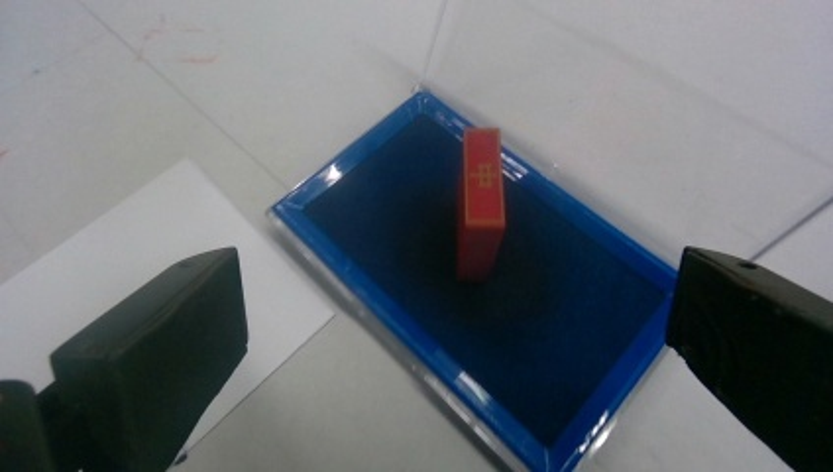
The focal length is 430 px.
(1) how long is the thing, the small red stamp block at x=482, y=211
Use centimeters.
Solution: 4.9 cm
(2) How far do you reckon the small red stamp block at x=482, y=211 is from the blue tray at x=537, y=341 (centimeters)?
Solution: 5.3 cm
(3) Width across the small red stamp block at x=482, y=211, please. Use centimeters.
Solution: 1.2 cm
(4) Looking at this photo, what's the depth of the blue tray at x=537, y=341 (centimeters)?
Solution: 13.8 cm
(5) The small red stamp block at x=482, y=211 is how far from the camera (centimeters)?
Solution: 11.3 cm
